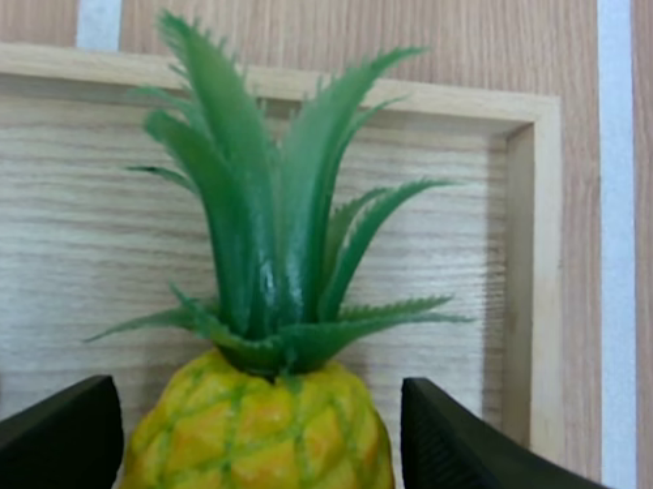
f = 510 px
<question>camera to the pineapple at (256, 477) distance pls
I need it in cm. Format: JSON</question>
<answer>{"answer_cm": 8.2}</answer>
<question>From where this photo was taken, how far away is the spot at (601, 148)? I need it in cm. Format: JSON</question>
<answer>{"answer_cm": 16.7}</answer>
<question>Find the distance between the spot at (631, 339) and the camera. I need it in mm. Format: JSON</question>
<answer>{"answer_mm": 163}</answer>
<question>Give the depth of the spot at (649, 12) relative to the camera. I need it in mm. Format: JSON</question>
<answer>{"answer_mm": 174}</answer>
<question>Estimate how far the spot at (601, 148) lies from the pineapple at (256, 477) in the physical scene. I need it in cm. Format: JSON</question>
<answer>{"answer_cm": 15.0}</answer>
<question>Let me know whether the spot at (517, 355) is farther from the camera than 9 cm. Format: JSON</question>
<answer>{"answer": true}</answer>
